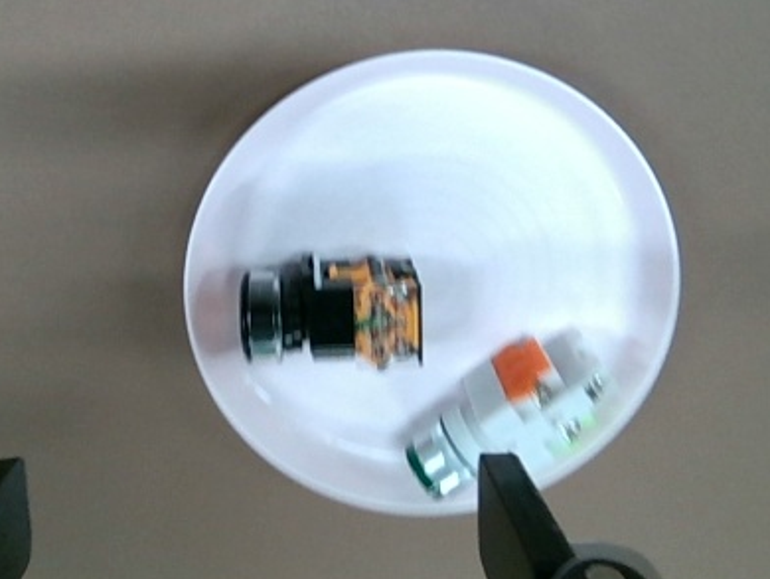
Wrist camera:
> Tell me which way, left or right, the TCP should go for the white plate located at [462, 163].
The answer is right.
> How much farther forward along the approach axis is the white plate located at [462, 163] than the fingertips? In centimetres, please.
Roughly 13 centimetres ahead of the tips.
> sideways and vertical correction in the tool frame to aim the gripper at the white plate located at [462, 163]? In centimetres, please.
Go 7 centimetres right and 6 centimetres up.
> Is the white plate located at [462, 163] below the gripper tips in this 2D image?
No.
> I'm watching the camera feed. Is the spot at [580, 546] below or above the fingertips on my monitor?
In the picture, the spot at [580, 546] is below the fingertips.
